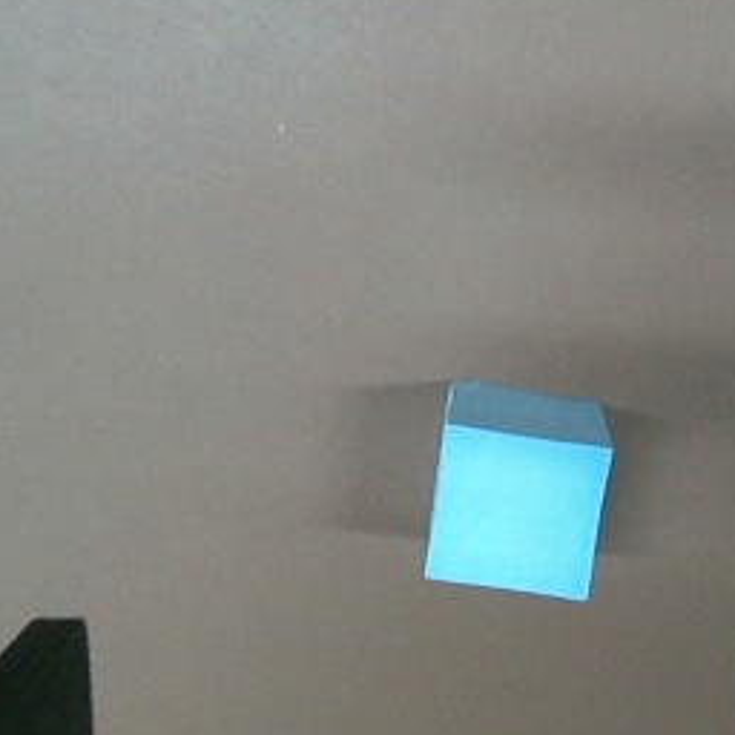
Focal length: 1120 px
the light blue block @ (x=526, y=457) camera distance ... 15.8 in.
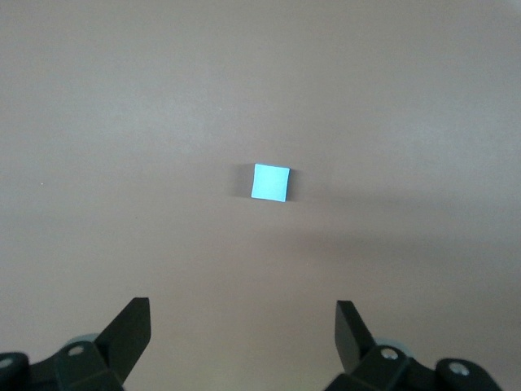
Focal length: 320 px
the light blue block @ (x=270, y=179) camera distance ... 21.9 in.
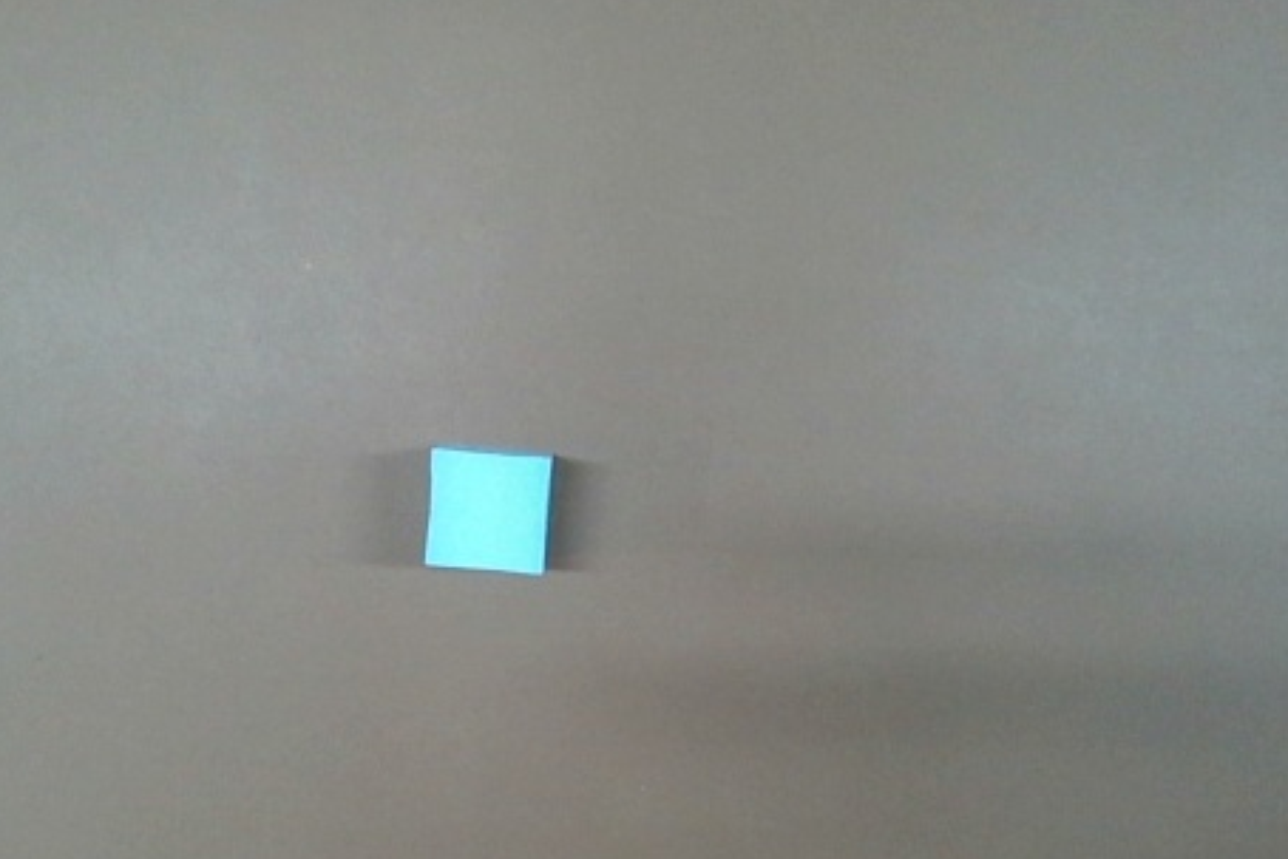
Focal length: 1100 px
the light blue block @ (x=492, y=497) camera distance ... 22.0 in.
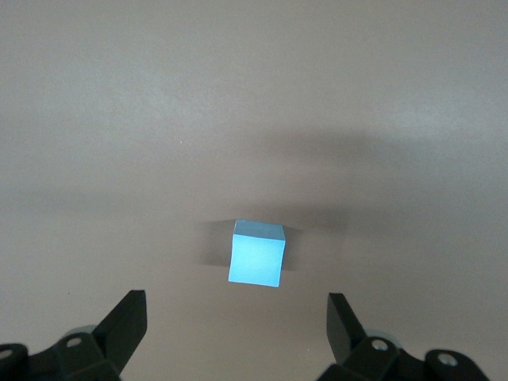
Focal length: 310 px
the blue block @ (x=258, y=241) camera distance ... 14.0 in.
